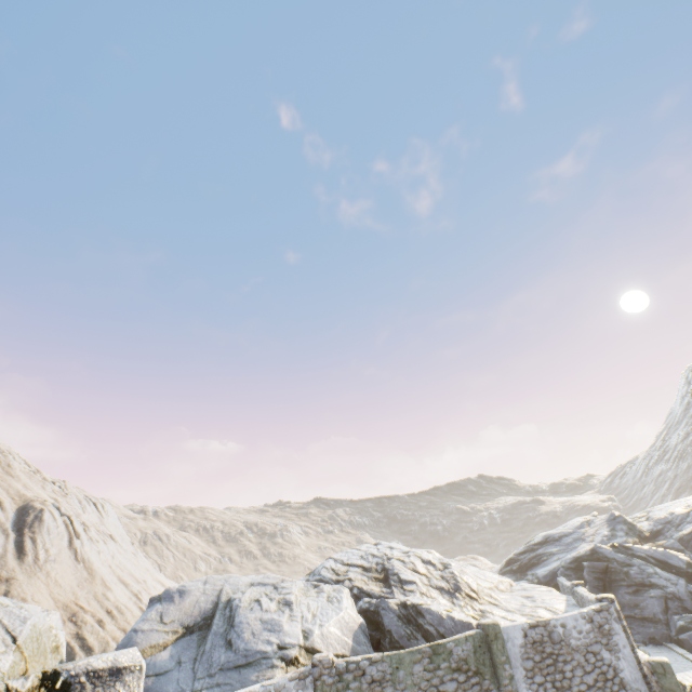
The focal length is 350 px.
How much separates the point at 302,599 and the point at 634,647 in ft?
44.0

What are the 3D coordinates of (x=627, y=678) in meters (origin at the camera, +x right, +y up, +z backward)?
(10.62, -12.54, -13.05)

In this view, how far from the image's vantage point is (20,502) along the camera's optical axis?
32656mm

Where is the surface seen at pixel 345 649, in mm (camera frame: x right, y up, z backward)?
(-21, -11806, -13469)

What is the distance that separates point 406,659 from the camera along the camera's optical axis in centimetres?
1169

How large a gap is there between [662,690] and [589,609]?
299 cm

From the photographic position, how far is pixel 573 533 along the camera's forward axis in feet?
98.6

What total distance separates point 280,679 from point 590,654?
11.7 metres

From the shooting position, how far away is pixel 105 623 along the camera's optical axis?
2489cm

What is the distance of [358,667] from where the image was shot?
11.3m

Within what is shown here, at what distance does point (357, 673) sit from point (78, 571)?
98.9 ft

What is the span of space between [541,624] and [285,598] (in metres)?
10.3

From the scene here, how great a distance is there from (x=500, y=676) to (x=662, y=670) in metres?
6.65

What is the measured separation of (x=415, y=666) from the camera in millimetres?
11648

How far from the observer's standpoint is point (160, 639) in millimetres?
13344

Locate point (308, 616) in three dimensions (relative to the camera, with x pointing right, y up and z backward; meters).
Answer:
(-1.51, -10.93, -13.97)

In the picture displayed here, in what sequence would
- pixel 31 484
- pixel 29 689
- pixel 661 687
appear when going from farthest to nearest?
pixel 31 484 → pixel 661 687 → pixel 29 689

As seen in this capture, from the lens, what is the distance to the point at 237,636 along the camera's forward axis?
41.5 ft

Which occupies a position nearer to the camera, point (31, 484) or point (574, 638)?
point (574, 638)

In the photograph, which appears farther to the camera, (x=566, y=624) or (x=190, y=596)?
(x=190, y=596)

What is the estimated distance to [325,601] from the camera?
15.5m

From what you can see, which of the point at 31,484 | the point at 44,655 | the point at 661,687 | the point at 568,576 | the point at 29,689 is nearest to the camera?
the point at 29,689

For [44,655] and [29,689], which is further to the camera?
[44,655]
